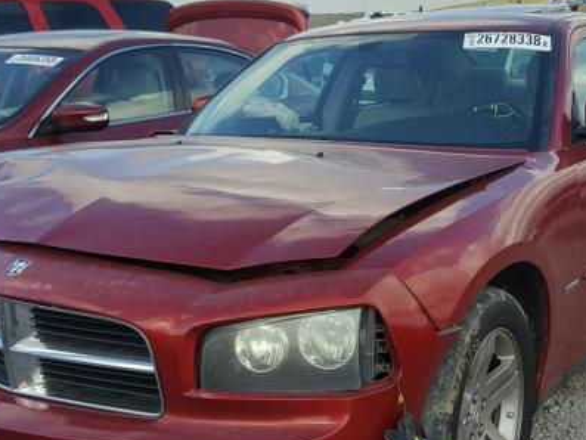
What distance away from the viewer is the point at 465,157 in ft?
10.4

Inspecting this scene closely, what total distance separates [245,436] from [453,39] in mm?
2174

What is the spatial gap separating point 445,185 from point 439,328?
0.57 metres

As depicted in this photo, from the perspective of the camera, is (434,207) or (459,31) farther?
(459,31)

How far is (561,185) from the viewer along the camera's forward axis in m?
3.12

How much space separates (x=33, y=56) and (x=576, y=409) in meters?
3.60

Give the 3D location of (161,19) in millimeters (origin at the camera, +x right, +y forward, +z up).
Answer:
(-1494, 10579, 2276)

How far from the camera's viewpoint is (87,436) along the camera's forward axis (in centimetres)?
225

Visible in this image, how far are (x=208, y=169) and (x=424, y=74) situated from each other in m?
1.13

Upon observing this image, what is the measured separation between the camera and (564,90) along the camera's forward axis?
3.46m

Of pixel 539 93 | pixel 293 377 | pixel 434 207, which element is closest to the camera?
pixel 293 377

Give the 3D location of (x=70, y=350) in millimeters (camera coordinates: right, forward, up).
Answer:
(-569, 2353, -334)

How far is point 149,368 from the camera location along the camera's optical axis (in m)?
2.24

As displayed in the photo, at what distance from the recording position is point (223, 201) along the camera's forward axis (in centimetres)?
259

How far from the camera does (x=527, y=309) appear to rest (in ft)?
9.94

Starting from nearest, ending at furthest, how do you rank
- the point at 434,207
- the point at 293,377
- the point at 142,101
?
the point at 293,377
the point at 434,207
the point at 142,101

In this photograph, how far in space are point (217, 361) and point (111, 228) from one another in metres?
0.50

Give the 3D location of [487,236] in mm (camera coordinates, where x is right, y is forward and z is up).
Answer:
(555, 2610, -48)

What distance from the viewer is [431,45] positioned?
3.77 meters

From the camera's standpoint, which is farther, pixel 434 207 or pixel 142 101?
pixel 142 101

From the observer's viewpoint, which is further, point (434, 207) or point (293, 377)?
point (434, 207)

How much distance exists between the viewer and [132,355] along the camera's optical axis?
7.49 ft

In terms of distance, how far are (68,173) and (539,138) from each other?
1649 millimetres
